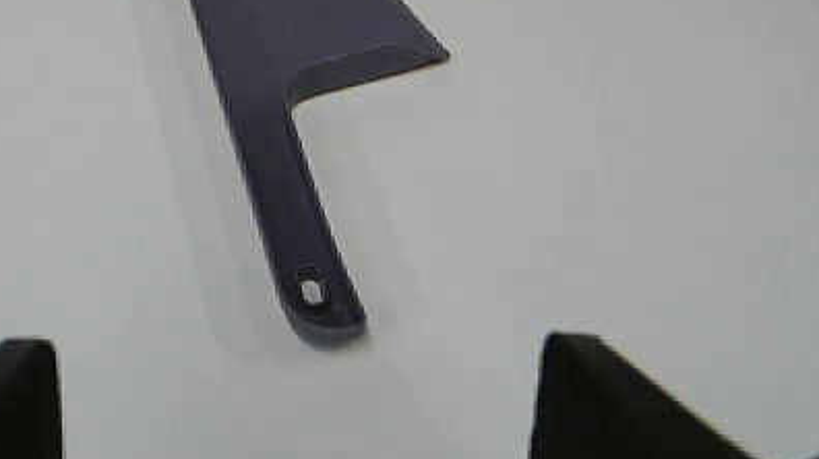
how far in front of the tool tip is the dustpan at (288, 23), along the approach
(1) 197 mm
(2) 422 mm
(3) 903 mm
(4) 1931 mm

(2)

